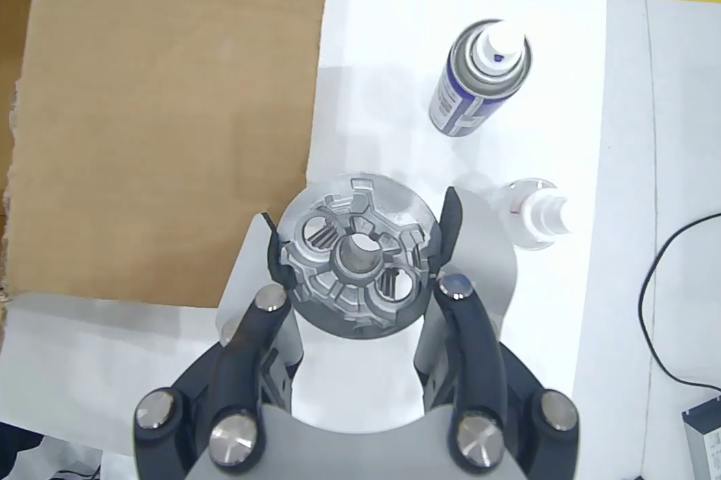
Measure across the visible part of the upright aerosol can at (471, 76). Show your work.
Physical size: about 3.9 cm
Opposite edges: (446, 59), (506, 99)
Apparent size = sqrt((506 - 446)^2 + (99 - 59)^2) = 72 px
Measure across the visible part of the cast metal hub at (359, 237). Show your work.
Physical size: about 5.6 cm
Opposite edges: (343, 337), (370, 174)
Apparent size = sqrt((370 - 343)^2 + (337 - 174)^2) = 165 px
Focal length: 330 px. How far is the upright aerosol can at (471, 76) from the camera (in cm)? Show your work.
Depth = focal length * physical size / apparent size = 330 * 3.9 / 72 = 17.9 cm
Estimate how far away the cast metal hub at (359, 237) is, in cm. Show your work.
Depth = focal length * physical size / apparent size = 330 * 5.6 / 165 = 11.2 cm
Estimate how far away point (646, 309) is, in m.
0.772
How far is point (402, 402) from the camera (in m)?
0.268
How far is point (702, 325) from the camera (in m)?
0.761
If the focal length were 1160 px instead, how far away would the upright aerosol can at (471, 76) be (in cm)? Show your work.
Depth = focal length * physical size / apparent size = 1160 * 3.9 / 72 = 62.8 cm
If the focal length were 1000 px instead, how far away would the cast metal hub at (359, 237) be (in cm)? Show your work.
Depth = focal length * physical size / apparent size = 1000 * 5.6 / 165 = 33.9 cm
